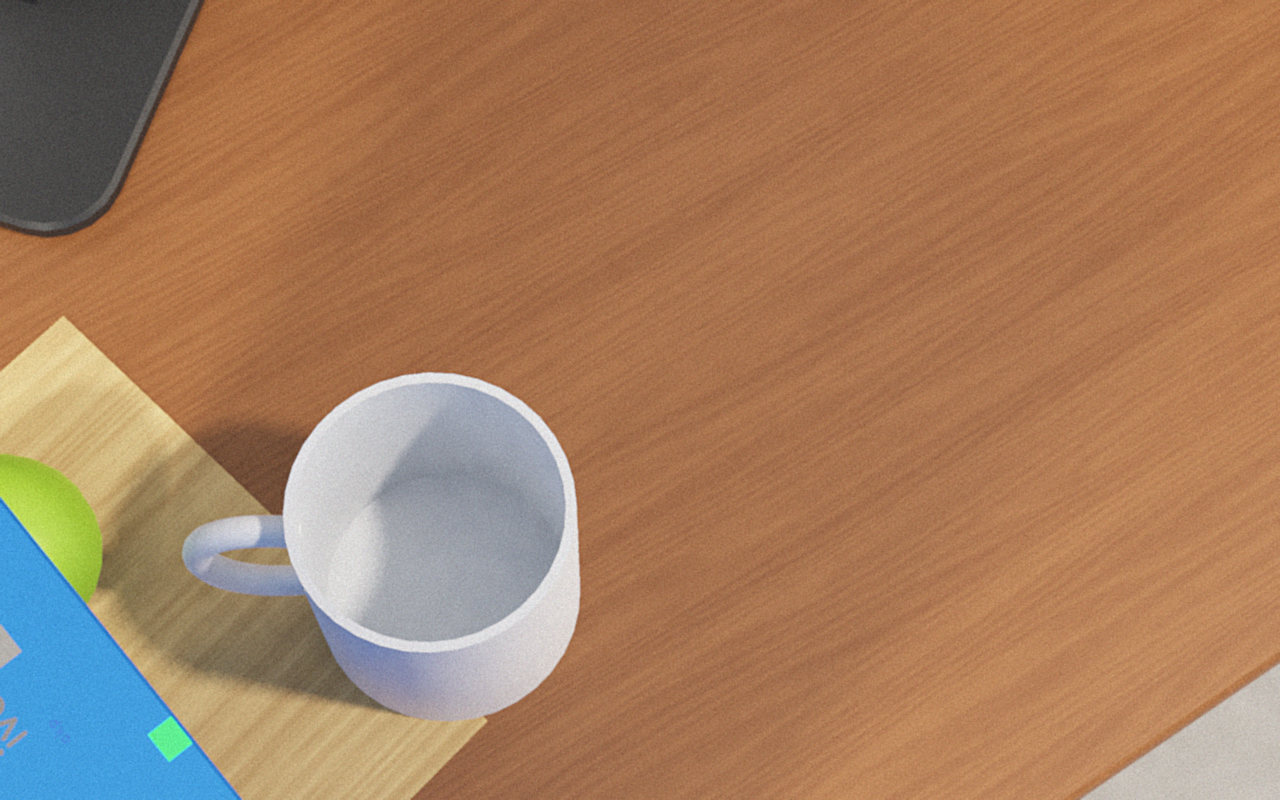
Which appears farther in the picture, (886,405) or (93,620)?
(886,405)

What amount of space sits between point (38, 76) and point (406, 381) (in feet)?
0.731

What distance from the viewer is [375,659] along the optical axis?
2.361 ft

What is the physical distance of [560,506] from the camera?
756 mm

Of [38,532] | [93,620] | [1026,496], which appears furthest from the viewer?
[1026,496]

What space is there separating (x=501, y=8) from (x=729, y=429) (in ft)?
0.603

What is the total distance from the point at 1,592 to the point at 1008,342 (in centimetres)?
44.5

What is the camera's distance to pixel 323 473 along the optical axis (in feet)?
2.436

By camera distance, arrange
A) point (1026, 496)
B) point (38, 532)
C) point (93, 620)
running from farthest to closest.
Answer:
point (1026, 496) > point (38, 532) > point (93, 620)

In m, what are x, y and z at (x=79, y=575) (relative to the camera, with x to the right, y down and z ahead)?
(-0.179, 0.056, 0.758)

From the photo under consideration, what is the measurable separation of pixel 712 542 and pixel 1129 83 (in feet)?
0.768

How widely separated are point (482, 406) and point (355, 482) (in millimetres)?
64

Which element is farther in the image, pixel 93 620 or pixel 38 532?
pixel 38 532

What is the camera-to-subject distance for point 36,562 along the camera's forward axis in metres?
0.478

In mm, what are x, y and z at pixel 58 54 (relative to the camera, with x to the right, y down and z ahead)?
(-210, -125, 857)

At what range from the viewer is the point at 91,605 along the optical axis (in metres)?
0.797

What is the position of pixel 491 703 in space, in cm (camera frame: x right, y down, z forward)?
(-4.8, 9.9, 77.3)

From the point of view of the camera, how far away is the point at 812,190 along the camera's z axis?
0.853 meters

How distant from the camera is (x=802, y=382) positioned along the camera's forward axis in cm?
82.8

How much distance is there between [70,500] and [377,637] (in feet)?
0.423

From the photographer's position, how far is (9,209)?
0.836 meters

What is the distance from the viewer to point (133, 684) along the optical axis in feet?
1.542
